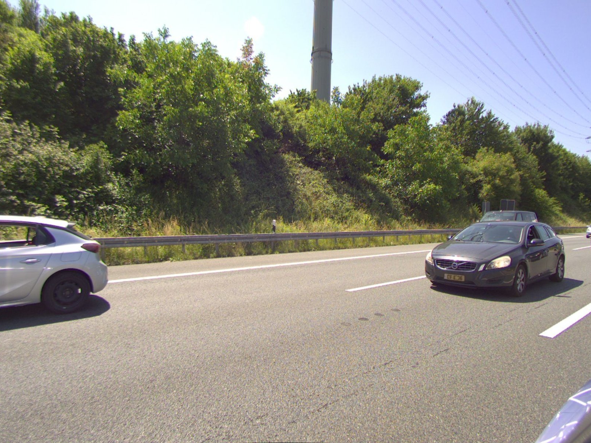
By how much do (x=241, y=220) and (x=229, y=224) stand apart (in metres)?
1.39

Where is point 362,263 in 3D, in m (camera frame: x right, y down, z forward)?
(2.13, 1.29, 11.81)

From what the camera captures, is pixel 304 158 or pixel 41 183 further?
pixel 304 158

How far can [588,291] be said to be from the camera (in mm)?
7672

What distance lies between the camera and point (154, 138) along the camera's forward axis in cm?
1808

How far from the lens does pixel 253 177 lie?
2289 cm

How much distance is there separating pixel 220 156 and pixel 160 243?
883 centimetres

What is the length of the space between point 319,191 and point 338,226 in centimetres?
360

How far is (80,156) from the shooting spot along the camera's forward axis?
1460cm

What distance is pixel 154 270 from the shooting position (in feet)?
32.3

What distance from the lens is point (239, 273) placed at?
9.49m

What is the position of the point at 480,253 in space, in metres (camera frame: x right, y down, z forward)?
(3.57, 0.58, 7.18)

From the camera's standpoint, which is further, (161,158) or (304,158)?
(304,158)

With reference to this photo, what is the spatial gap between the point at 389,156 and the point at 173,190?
77.7 ft

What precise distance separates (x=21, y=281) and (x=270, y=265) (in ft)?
22.0

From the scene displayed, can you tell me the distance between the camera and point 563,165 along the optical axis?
2718 inches

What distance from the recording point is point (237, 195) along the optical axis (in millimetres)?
20007

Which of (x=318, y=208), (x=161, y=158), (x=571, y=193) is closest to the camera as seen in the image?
(x=161, y=158)

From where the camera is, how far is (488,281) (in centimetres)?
703

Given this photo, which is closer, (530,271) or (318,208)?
(530,271)

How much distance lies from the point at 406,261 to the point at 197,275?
7.01m

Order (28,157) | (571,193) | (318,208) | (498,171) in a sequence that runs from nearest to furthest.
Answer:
(28,157), (318,208), (498,171), (571,193)

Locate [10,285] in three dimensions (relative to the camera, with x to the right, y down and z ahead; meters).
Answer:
(-3.96, 0.85, 5.02)
